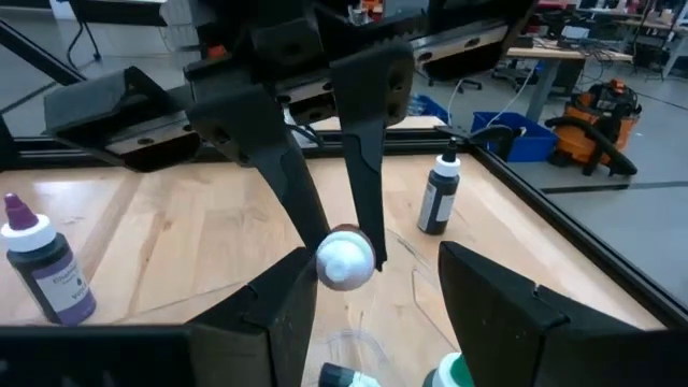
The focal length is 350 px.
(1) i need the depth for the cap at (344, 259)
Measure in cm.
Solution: 10.4
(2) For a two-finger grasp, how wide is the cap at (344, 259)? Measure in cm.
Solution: 2.0
